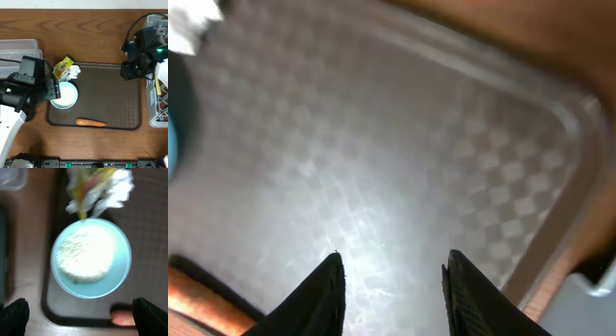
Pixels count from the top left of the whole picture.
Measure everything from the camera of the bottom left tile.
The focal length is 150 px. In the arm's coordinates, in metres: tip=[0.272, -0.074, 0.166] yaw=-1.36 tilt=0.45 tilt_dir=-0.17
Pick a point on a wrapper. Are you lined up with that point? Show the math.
Wrapper: at (87, 181)
Where the gripper would land: (62, 269)
Offset right in the picture: about 0.034 m
Offset up in the picture: about 0.132 m
Picture right, in the arm's axes = (cos(yaw), sin(yaw)) = (cos(-1.36), sin(-1.36)) = (0.209, -0.978)
Picture up, in the arm's axes = (-sin(yaw), cos(yaw)) = (0.978, 0.209)
Move = offset right * picture right + offset up * picture up = 0.034 * (0.209, -0.978) + 0.132 * (0.978, 0.209) = (0.136, -0.006) m
Goal = tip + move = (0.272, -0.074) + (0.136, -0.006) = (0.408, -0.080) m
Length of the move = sqrt(0.136^2 + (-0.006)^2) = 0.136 m
Lined up (within 0.02 m)? 0.136 >= 0.02, so no
